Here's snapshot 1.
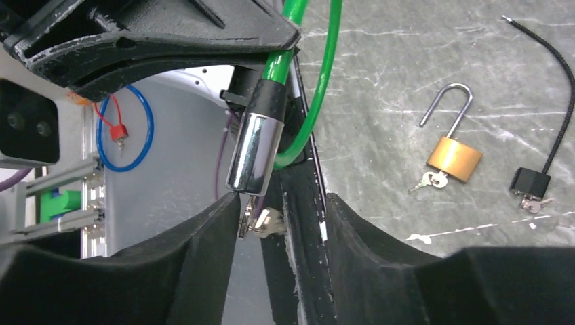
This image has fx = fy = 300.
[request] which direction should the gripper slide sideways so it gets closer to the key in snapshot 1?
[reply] right
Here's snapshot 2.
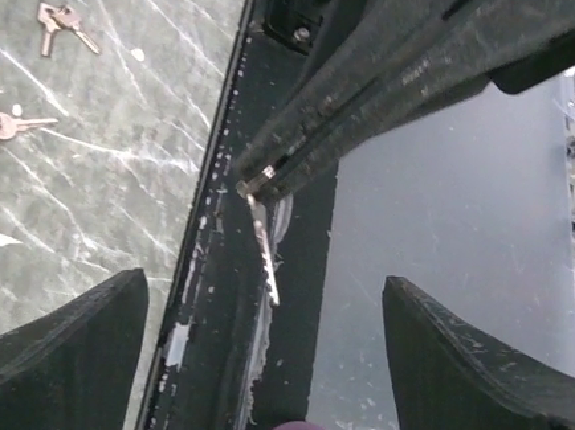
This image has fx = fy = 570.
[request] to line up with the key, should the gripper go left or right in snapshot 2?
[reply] left
